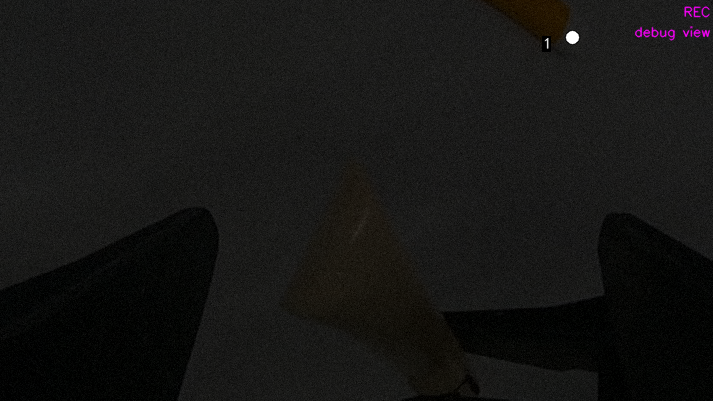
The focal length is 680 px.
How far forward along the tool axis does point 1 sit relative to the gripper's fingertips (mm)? about 330 mm
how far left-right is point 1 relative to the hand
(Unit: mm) right 116 mm
